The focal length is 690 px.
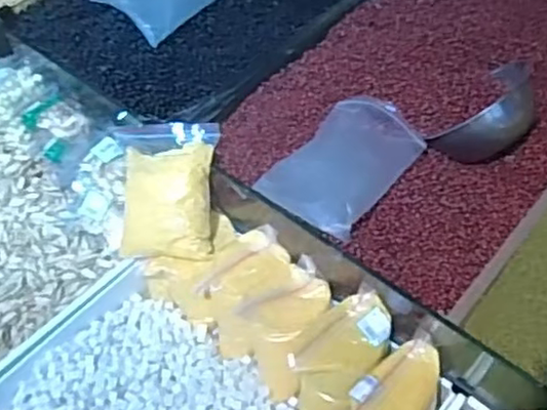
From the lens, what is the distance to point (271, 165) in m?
0.877

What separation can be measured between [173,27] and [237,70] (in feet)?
0.366

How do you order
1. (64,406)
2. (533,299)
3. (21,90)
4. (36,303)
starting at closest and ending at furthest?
(533,299)
(64,406)
(36,303)
(21,90)

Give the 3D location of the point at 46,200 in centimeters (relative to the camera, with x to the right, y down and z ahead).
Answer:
(-32.1, -0.7, 98.2)

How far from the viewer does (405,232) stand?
31.87 inches

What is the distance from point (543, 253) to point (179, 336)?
44.3 centimetres

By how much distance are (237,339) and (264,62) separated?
39.2 centimetres

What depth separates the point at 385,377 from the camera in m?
0.733

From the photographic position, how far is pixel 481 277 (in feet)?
2.479

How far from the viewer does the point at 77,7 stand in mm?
1038

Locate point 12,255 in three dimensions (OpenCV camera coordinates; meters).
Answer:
(-0.349, 0.068, 0.931)

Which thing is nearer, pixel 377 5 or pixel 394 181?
pixel 394 181

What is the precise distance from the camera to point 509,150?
2.867ft

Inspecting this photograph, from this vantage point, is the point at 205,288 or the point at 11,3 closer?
the point at 205,288

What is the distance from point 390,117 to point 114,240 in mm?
398

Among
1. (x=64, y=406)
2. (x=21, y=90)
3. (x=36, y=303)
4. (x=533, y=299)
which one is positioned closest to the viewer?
(x=533, y=299)

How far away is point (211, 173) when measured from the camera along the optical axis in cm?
87.3

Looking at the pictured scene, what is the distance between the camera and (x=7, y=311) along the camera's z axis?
875 mm

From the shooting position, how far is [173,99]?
36.50 inches

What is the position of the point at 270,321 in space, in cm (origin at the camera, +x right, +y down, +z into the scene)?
(-0.4, 13.9, 81.8)

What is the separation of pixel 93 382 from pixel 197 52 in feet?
1.532

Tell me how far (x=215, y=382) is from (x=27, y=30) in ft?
1.990

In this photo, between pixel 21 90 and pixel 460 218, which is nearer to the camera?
pixel 460 218
